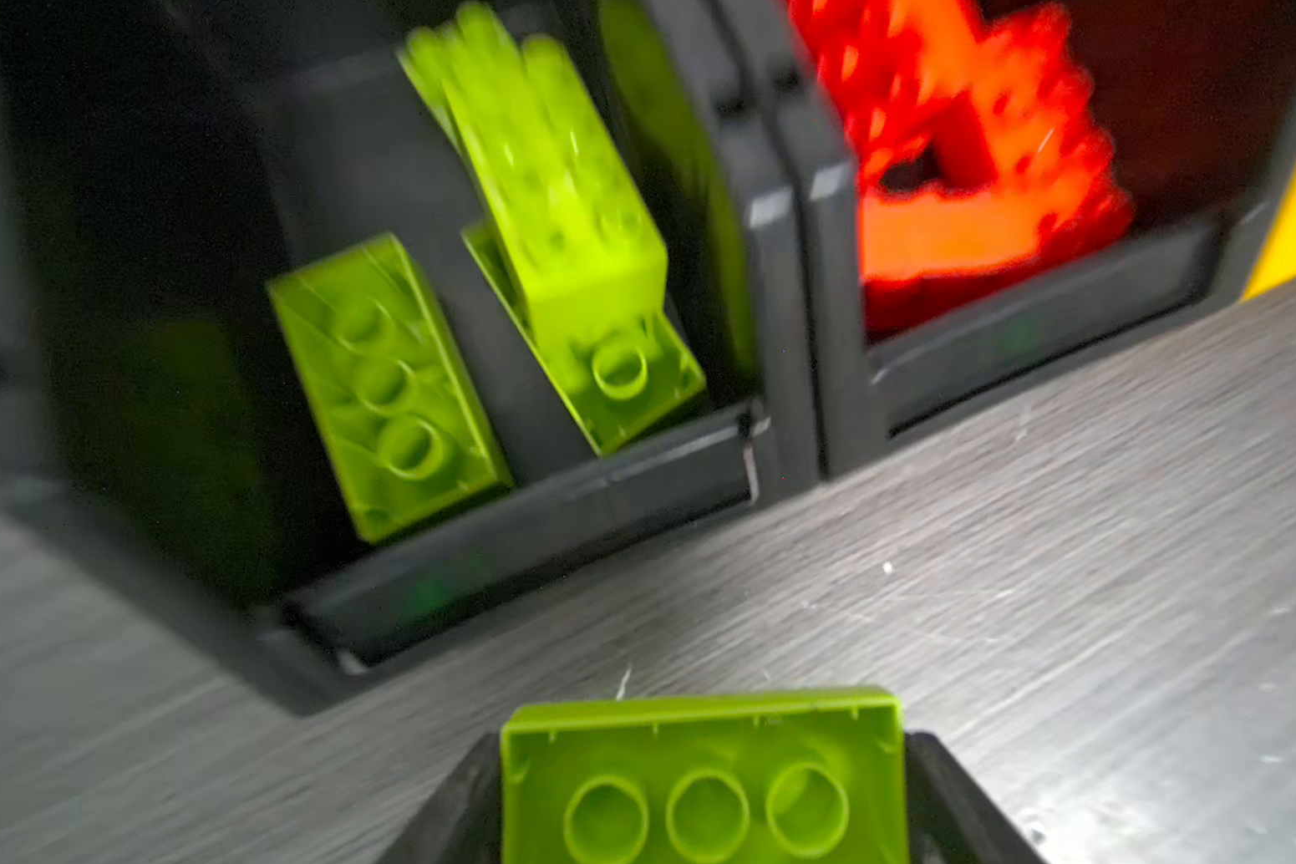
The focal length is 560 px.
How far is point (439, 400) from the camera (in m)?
0.133
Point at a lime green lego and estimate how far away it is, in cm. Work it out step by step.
Pixel: (703, 819)
Endpoints: (503, 831), (905, 809)
Size in the image = √((905 - 503)² + (831 - 809)²) = 403 px
True size ≈ 6.1 cm
Distance from the camera = focal length × true size / size in the image = 560 × 6.1 / 403 = 8.5 cm
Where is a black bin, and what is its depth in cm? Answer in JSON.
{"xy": [112, 157], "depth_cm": 10.6}
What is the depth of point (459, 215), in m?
0.167
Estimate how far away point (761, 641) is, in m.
0.152
